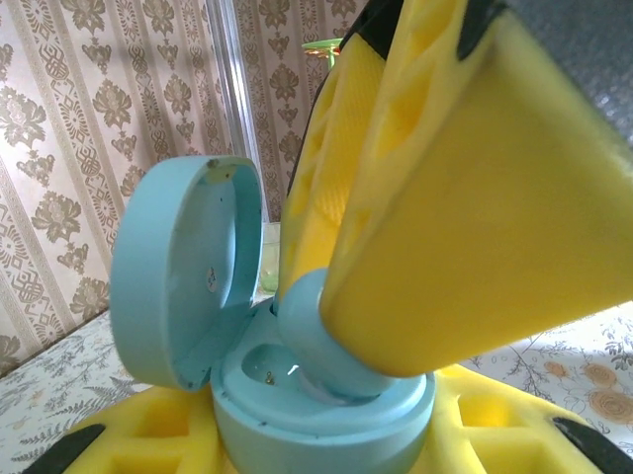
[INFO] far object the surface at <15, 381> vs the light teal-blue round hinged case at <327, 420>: the surface at <15, 381>
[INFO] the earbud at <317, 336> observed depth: 5.2 cm
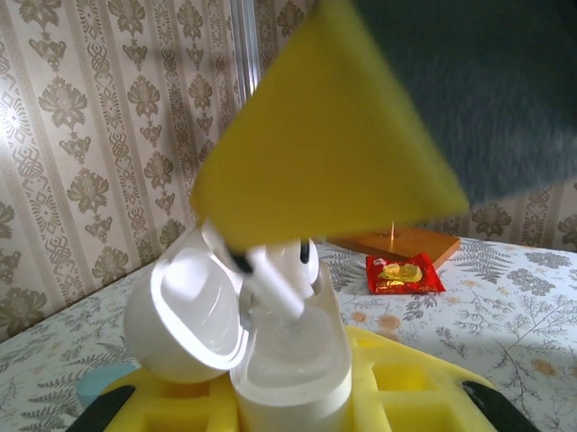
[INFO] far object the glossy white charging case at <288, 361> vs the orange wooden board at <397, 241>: the orange wooden board
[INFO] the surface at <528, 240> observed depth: 65.5 cm
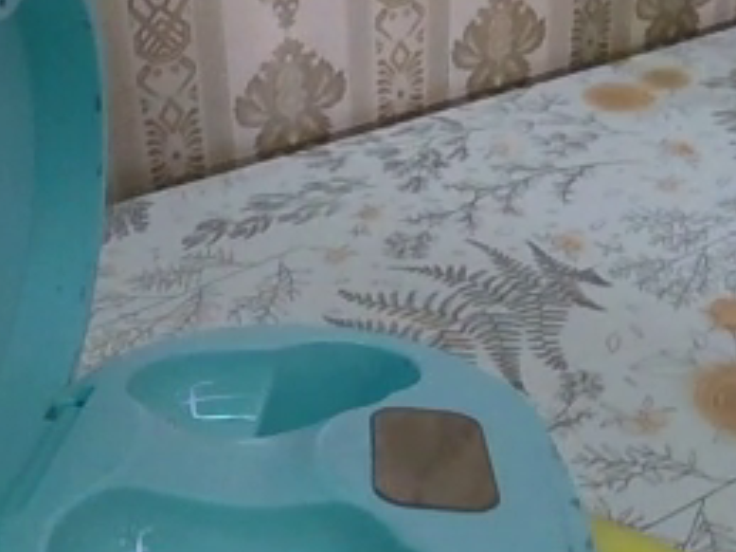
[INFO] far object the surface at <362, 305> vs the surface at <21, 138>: the surface at <362, 305>
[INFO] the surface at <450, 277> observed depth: 50.9 cm
